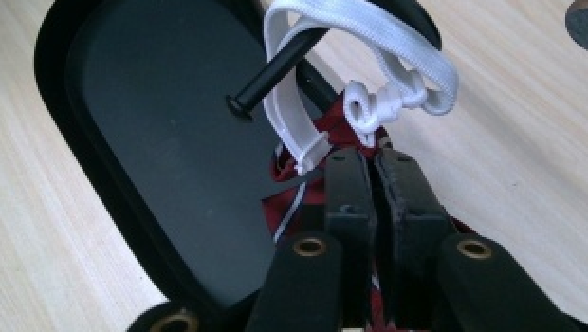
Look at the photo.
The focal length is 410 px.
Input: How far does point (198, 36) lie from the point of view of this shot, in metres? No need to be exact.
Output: 0.31 metres
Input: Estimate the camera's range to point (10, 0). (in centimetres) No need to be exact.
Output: 37 centimetres
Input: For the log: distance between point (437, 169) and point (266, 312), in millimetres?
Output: 225 millimetres
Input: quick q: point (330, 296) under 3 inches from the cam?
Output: Yes
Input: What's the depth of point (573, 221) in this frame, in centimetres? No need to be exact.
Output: 23 centimetres
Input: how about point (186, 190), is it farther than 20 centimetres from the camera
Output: Yes
